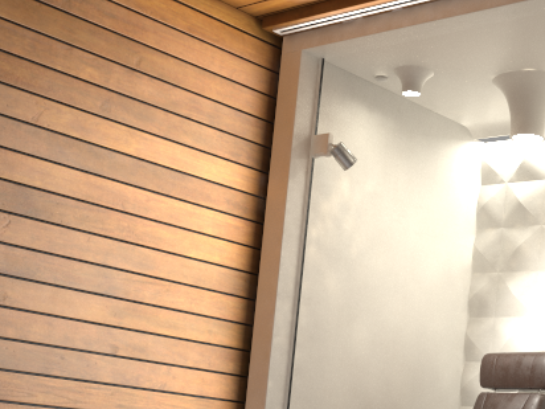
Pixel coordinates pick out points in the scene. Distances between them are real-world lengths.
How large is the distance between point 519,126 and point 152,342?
7.31ft

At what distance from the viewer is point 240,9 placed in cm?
617

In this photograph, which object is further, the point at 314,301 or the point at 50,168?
the point at 314,301

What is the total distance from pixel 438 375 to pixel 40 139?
114 inches

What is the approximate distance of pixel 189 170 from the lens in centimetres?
584

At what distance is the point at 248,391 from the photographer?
5946mm

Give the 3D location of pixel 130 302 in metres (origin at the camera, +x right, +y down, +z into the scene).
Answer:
(-0.67, 0.46, 5.51)

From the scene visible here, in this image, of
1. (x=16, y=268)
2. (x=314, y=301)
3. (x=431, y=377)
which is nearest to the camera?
(x=16, y=268)

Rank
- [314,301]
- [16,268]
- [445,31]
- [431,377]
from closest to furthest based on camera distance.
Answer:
[16,268], [445,31], [314,301], [431,377]

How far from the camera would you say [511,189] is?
281 inches

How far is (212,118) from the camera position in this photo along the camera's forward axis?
5974 millimetres

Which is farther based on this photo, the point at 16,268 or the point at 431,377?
the point at 431,377

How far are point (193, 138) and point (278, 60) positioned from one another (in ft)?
2.50

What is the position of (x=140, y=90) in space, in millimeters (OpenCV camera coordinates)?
(-617, -524, 5661)

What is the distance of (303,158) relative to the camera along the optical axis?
6.17m

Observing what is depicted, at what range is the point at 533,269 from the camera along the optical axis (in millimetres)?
6894

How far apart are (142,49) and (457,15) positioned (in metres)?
1.47

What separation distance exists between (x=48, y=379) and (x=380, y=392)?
2.10 meters

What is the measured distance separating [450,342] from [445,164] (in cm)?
106

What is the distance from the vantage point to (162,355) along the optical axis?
18.4ft

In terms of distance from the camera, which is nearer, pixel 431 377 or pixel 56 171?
pixel 56 171

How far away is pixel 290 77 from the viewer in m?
6.23

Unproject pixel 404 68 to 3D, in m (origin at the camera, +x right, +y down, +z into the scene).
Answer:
(0.69, -0.70, 6.29)
